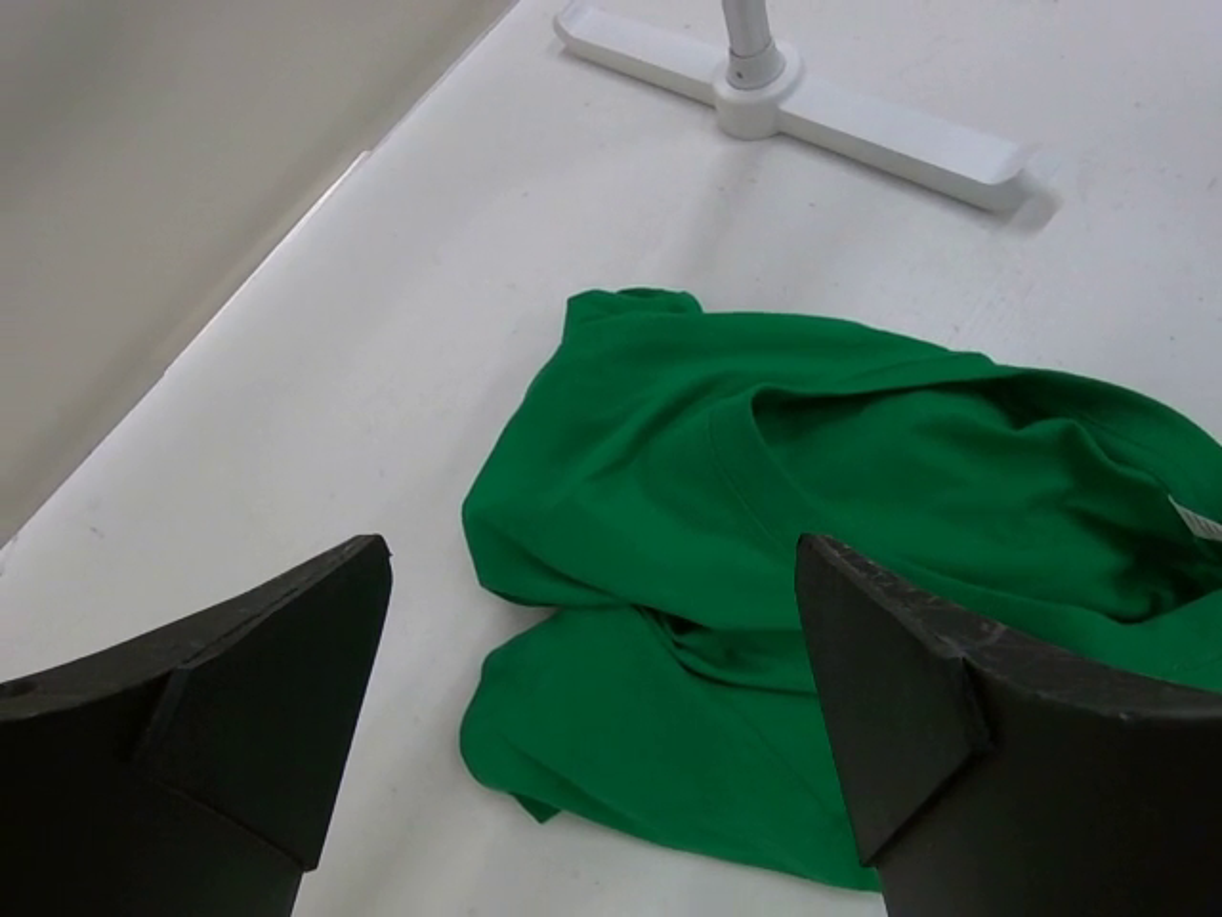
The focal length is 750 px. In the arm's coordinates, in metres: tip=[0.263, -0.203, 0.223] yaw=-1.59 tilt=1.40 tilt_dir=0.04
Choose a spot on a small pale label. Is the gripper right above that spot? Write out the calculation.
Small pale label: pixel (1194, 516)
Where the gripper would land: (729, 698)
Gap right in the image ≈ 0.174 m
Gap up in the image ≈ 0.058 m
Image right, in the arm's axes = (cos(yaw), sin(yaw)) = (cos(-1.59), sin(-1.59)) = (-0.019, -1.000)
Image up, in the arm's axes = (-sin(yaw), cos(yaw)) = (1.000, -0.019)
Move = gap right · image right + gap up · image up = 0.174 · (-0.019, -1.000) + 0.058 · (1.000, -0.019) = (0.055, -0.175) m
New position = tip + move = (0.263, -0.203) + (0.055, -0.175) = (0.318, -0.378) m
Length of the move = √(0.055² + (-0.175)²) = 0.183 m
Lined up (within 0.02 m)? 0.183 ≥ 0.02, so no
